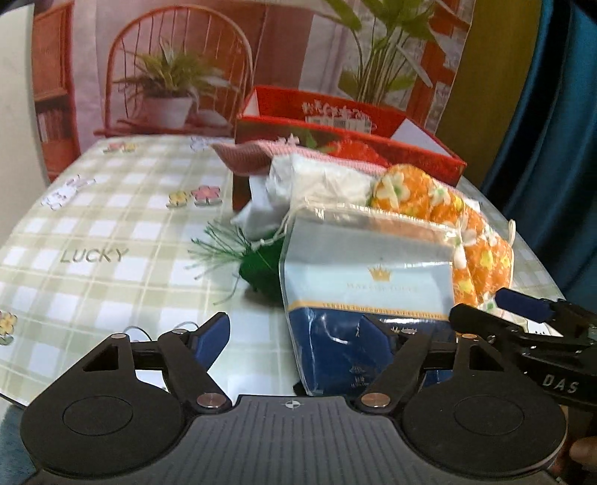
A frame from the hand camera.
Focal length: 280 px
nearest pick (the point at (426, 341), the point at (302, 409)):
the point at (302, 409)
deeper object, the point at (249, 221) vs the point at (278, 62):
the point at (278, 62)
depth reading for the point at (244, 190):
34 cm
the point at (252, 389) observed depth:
20 cm
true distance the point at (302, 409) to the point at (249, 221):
20 cm
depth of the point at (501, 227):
48 cm
